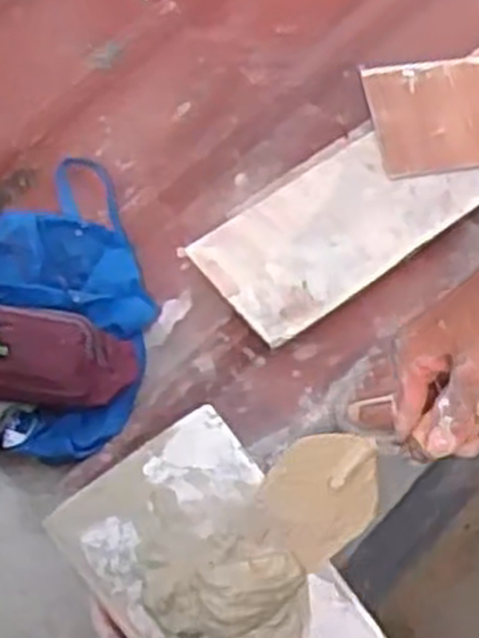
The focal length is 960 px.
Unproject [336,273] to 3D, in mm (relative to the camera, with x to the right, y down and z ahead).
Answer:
(135, -62, 1347)

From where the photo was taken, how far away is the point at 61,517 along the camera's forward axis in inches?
39.51

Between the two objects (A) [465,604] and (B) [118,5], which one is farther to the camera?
(A) [465,604]

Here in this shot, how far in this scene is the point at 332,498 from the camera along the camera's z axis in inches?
25.31

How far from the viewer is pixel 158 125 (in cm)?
155.1

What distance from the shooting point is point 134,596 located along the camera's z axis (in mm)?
944

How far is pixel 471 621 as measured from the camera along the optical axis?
2.025m

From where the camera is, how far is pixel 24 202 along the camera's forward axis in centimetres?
149.2

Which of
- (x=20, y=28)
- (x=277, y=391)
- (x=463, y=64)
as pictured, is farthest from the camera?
(x=20, y=28)

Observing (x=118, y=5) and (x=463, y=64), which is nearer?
(x=463, y=64)

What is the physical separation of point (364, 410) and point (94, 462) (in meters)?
0.352

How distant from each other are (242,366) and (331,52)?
597 millimetres

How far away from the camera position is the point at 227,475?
3.343 feet

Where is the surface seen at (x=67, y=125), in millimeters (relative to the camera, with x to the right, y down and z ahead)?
(-263, -294, 1534)

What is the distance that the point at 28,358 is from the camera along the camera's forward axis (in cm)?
121.0

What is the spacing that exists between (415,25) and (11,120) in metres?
0.684

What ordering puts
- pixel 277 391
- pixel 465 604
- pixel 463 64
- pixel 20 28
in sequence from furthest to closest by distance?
pixel 465 604, pixel 20 28, pixel 463 64, pixel 277 391

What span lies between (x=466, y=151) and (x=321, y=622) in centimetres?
79.4

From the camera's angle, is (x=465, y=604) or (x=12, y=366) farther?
(x=465, y=604)

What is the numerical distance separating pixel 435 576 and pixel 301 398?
922 mm

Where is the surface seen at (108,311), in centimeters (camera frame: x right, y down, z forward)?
(-17.4, -0.9, 130.2)

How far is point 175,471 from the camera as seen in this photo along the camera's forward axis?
1.025 metres

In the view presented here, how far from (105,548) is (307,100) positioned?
0.874m
